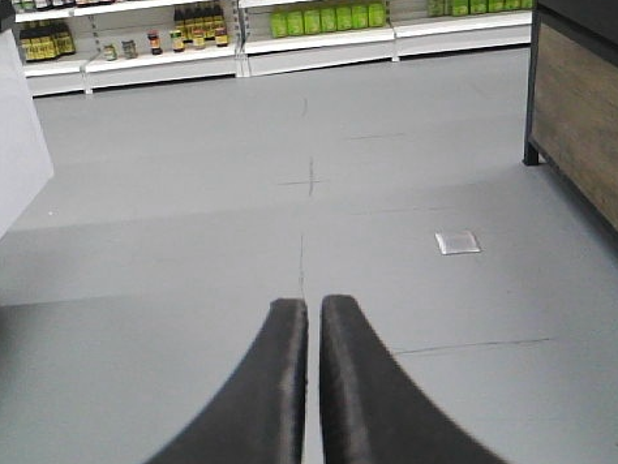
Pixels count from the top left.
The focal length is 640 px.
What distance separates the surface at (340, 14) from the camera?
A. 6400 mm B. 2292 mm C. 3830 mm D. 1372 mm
C.

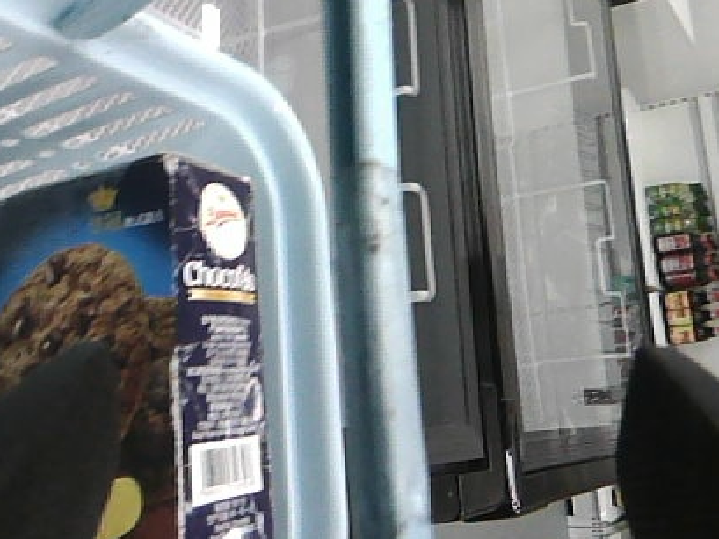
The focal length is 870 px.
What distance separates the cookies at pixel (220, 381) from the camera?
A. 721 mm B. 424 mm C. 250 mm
C.

